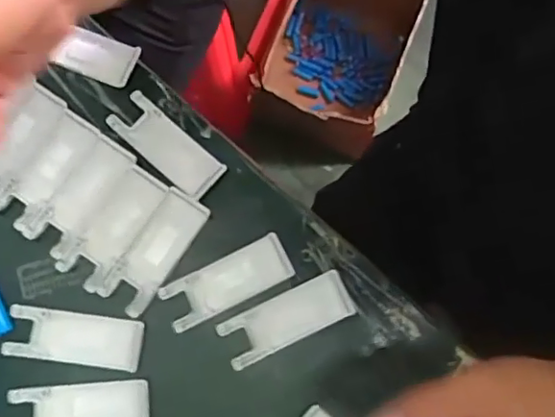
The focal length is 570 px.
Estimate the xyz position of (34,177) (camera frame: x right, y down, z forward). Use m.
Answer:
(-0.206, -0.026, 0.484)

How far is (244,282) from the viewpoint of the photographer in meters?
0.468

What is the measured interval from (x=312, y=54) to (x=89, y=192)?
979mm

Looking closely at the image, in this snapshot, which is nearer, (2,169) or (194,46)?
(2,169)

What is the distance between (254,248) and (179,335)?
0.304 ft

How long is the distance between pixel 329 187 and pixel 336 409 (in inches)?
13.13

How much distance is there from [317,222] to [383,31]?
99.1 centimetres

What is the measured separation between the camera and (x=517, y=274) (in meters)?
0.674

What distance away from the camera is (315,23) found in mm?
1342

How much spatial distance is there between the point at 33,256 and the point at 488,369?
36.1 cm

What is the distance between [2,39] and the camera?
12.53 inches

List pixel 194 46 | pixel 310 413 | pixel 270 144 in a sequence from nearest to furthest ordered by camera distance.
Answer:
pixel 310 413, pixel 194 46, pixel 270 144

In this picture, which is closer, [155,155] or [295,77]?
[155,155]

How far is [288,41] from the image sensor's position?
1351 millimetres

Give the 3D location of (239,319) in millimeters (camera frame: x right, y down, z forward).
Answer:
(-31, 89, 459)

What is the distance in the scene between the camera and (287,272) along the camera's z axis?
466mm

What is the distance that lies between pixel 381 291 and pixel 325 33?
0.999 meters

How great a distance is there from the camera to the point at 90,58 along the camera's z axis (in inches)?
19.61

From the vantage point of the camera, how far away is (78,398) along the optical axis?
44.8 centimetres

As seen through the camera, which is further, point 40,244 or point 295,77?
point 295,77

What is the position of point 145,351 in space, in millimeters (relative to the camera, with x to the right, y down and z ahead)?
(-106, 114, 457)

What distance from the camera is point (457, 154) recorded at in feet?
2.366

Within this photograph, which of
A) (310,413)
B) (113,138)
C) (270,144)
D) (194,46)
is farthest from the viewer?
(270,144)
